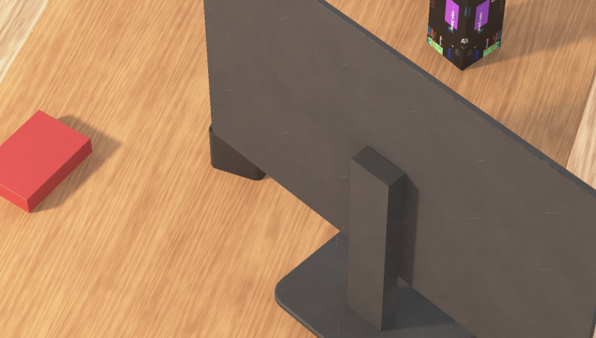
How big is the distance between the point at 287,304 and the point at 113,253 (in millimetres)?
229

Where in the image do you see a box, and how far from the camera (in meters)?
[39, 159], 2.244 meters

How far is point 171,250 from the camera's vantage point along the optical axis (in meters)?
2.187

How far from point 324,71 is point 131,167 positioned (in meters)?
0.449

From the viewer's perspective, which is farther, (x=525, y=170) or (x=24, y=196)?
(x=24, y=196)

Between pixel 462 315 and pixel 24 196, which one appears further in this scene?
pixel 24 196

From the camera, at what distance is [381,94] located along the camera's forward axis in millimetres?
1845

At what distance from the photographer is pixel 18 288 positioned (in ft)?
7.060

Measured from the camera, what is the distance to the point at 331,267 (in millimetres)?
2157

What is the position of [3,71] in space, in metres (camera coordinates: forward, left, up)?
(3.398, 0.558, 0.185)

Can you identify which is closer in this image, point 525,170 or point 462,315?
point 525,170

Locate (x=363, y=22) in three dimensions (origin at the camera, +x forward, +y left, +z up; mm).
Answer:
(2428, -89, 198)

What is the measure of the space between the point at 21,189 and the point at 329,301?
412mm

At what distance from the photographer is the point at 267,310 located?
2.129 m

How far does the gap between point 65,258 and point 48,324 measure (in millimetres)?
98

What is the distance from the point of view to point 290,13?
6.188ft

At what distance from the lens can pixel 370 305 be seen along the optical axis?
6.826ft

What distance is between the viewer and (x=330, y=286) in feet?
7.018
